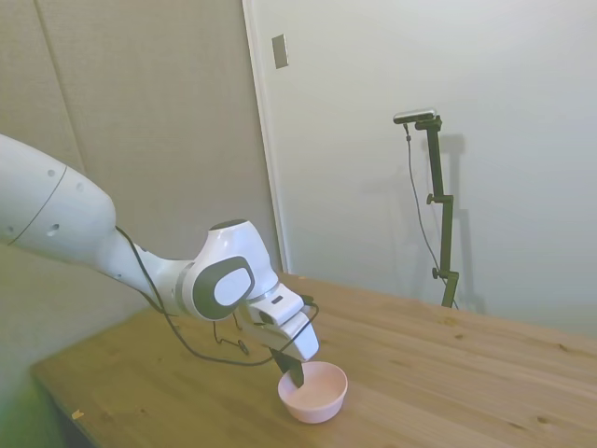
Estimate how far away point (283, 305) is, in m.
0.61
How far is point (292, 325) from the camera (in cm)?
60.0
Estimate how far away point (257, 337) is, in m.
0.71
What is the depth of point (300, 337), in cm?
60.0
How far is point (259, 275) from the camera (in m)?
0.62
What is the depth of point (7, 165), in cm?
37.1
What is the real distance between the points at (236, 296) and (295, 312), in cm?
10.6
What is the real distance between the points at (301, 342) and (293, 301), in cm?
6.6
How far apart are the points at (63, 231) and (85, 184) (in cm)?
6.0
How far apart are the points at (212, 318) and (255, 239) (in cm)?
14.6
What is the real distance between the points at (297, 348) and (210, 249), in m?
0.21
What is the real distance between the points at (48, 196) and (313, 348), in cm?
43.6
